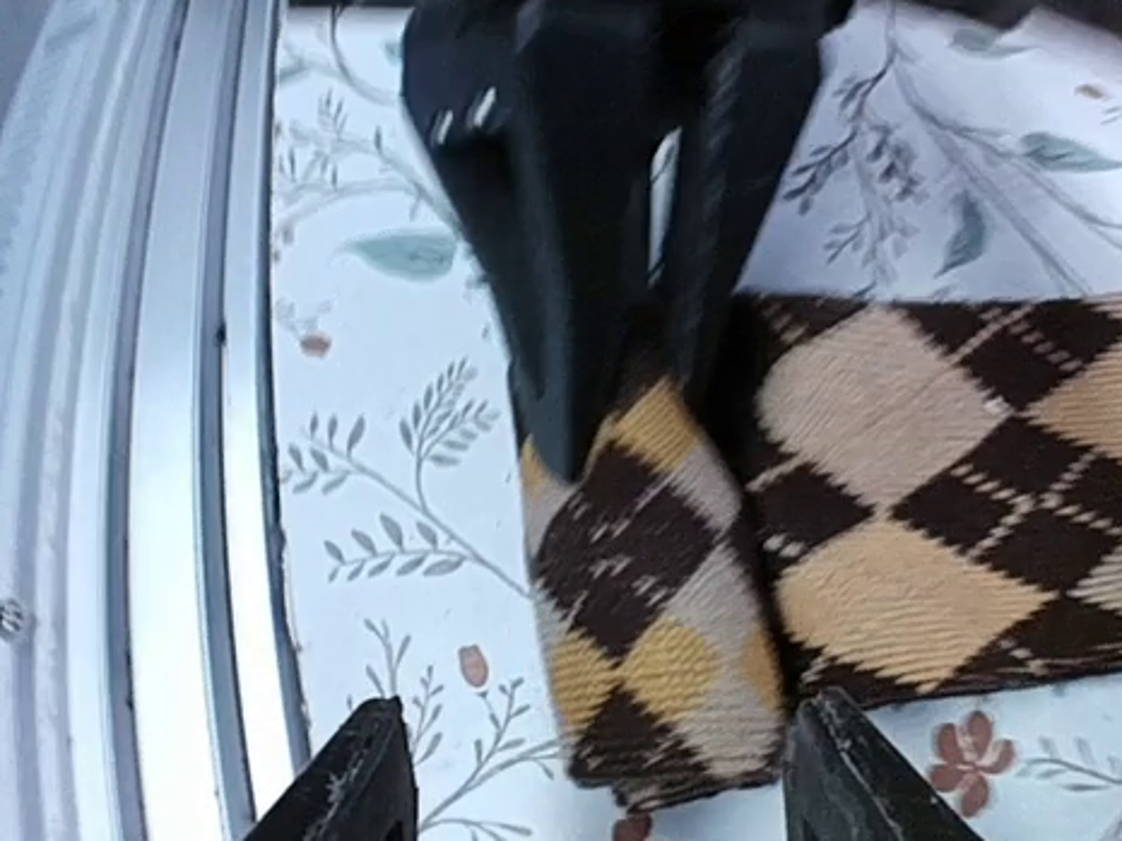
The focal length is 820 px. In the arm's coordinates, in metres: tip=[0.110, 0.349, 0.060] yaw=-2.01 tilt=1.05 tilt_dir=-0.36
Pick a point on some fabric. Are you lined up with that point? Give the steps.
Fabric: pixel (932, 497)
Spot straight below the gripper: (616, 740)
Error right in the image ≈ 0.056 m
Error up in the image ≈ 0.040 m
Image right, in the arm's axes = (cos(yaw), sin(yaw)) = (cos(-2.01), sin(-2.01)) = (-0.425, -0.905)
Image up, in the arm's axes = (-sin(yaw), cos(yaw)) = (0.905, -0.425)
Move = error right × image right + error up × image up = 0.056 × (-0.425, -0.905) + 0.040 × (0.905, -0.425) = (0.012, -0.068) m
New position = tip + move = (0.110, 0.349) + (0.012, -0.068) = (0.122, 0.281) m
Distance to move = √(0.012² + (-0.068)²) = 0.069 m
Lined up (within 0.02 m)? 0.069 ≥ 0.02, so no
